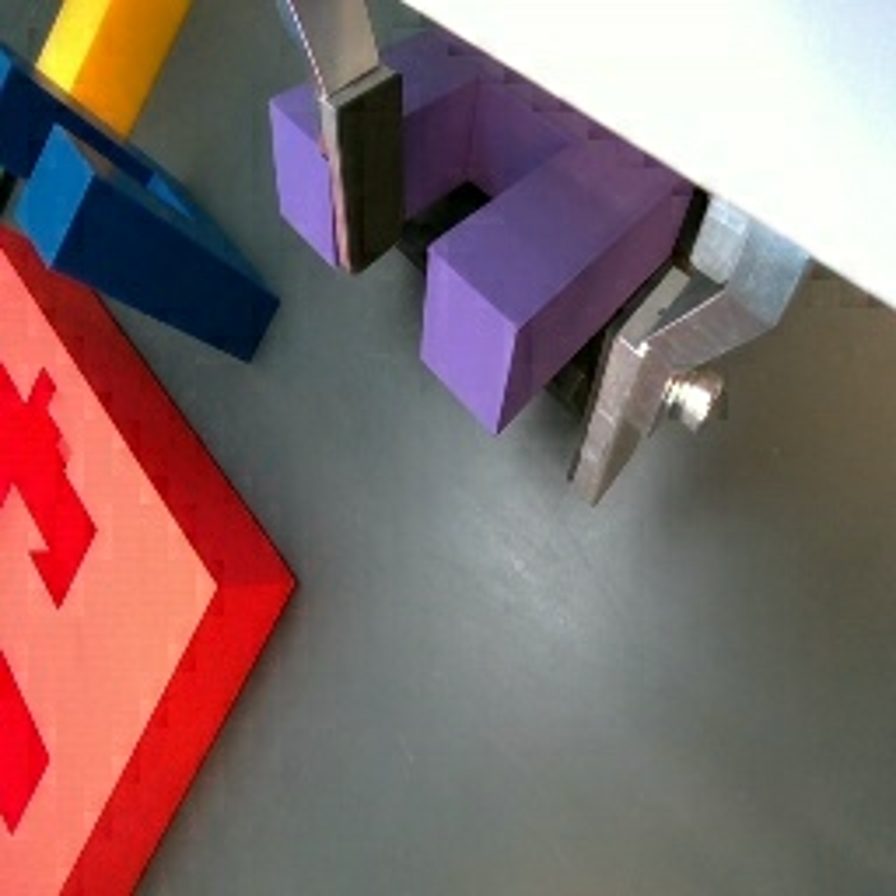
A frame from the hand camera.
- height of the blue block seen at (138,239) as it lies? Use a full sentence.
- The blue block seen at (138,239) rises 10.0 centimetres from the table.
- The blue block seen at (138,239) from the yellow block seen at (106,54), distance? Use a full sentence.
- Between the blue block seen at (138,239) and the yellow block seen at (106,54), the distance is 16.5 centimetres.
